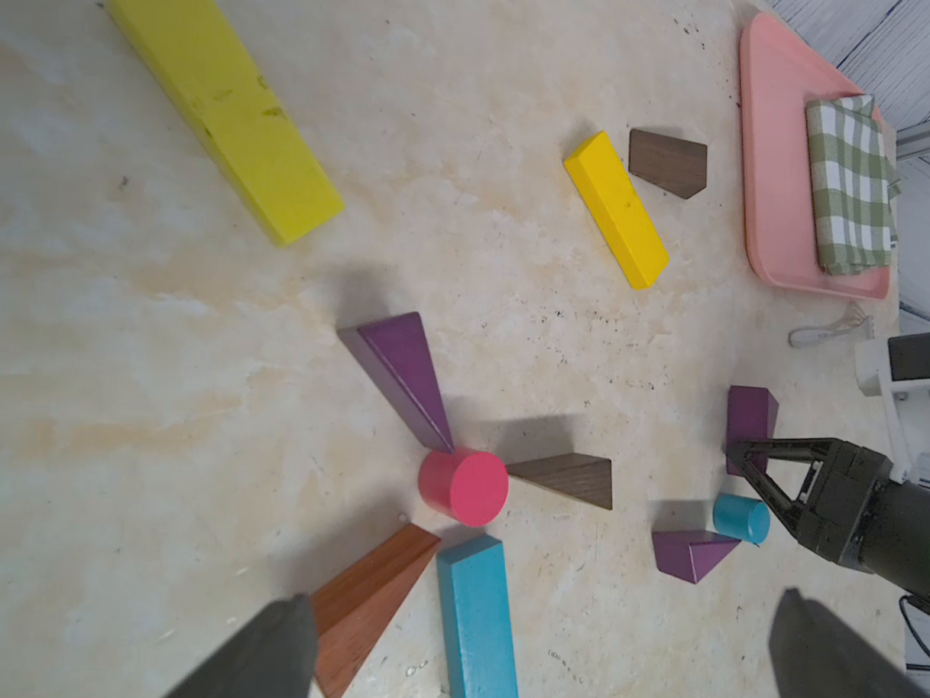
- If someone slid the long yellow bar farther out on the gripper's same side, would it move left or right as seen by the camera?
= left
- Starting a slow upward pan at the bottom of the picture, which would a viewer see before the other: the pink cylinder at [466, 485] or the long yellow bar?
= the pink cylinder
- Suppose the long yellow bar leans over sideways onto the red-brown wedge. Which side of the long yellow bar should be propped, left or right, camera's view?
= right
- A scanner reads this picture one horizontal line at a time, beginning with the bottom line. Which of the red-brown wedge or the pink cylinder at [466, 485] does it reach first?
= the red-brown wedge
